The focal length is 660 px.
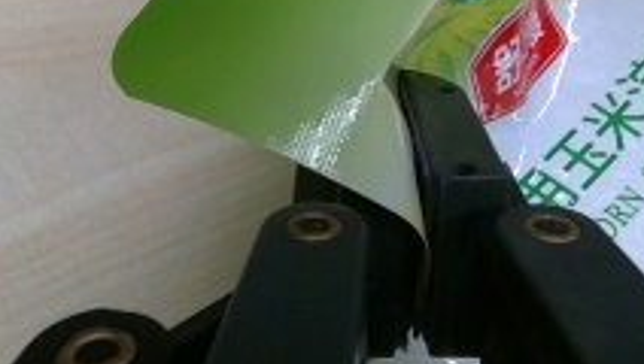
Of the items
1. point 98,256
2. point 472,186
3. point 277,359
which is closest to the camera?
point 277,359

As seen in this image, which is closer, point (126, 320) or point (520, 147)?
point (126, 320)

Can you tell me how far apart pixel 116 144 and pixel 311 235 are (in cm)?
7.9

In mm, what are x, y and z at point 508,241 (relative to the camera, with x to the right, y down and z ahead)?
(21, 7, 74)

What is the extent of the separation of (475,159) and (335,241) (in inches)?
0.92

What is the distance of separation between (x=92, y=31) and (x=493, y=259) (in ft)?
0.36

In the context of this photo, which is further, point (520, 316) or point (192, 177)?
point (192, 177)

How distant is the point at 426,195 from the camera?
3.39 inches

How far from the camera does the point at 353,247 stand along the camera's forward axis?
2.92 inches

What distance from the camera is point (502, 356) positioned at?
0.259ft

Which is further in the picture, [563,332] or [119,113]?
[119,113]

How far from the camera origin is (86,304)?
0.434 ft

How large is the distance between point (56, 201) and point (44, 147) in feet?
0.04

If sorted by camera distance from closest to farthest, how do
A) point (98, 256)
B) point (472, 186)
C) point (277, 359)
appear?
point (277, 359)
point (472, 186)
point (98, 256)

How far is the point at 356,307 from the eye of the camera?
0.07 meters

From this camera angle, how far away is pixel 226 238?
0.466 feet

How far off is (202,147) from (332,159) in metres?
0.07

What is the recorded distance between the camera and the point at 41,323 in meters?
0.13

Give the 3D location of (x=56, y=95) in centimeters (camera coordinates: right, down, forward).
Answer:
(-5.7, -1.9, 14.3)

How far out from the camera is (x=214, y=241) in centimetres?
14.1

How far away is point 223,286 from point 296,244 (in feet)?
0.22

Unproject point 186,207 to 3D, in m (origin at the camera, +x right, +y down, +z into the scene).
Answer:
(-0.029, 0.005, 0.142)

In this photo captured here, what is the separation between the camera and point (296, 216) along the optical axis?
0.08 meters
